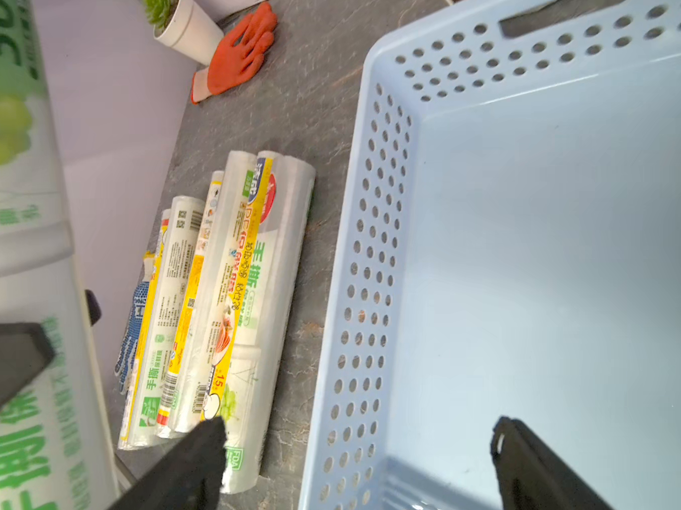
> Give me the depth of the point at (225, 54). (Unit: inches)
22.7 inches
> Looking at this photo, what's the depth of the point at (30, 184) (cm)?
12.5 centimetres
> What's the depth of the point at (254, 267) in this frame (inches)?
13.5 inches
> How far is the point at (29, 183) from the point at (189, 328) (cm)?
29.8 centimetres
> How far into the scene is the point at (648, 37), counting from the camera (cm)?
19.0 centimetres
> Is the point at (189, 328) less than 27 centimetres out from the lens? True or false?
False
